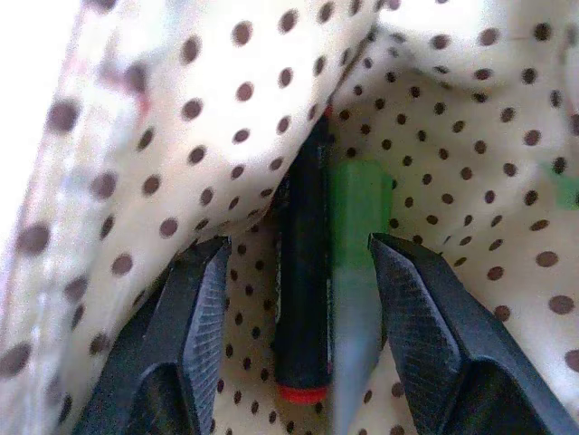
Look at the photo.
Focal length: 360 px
Question: Checking: how far is the dark-barrelled marker at (302, 290) from my camera right now (meters)? Return JSON.
Answer: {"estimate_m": 0.120}

Question: Figure out whether the point at (499, 177) or the light green cap at (361, 218) is nearer the camera. Return JSON.
Answer: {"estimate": "point at (499, 177)"}

Question: Say whether the point at (294, 238) sits closer to the lens than the point at (204, 339) does. Return JSON.
Answer: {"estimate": false}

Question: Is the point at (569, 267) less than 0.05 m from the camera? Return JSON.
Answer: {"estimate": false}

Question: how far is the point at (204, 339) from the light green cap at (361, 218) in real life
(in meters) Return JSON.
Answer: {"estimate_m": 0.068}

Question: how far away is the point at (294, 238) from the dark-barrelled marker at (302, 290)
(in meters) Return JSON.
Answer: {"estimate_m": 0.018}

Question: For the log: distance between the point at (569, 267) and the point at (499, 177) (meters)? Return JSON.
Answer: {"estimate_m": 0.028}

Question: What's the camera depth reading for the point at (199, 362) (meters)? Return JSON.
Answer: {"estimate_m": 0.065}

